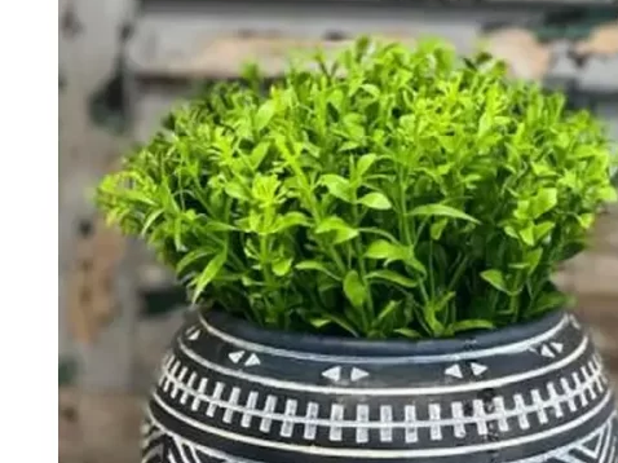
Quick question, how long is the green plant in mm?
193
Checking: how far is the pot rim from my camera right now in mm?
755
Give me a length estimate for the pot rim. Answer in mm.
133
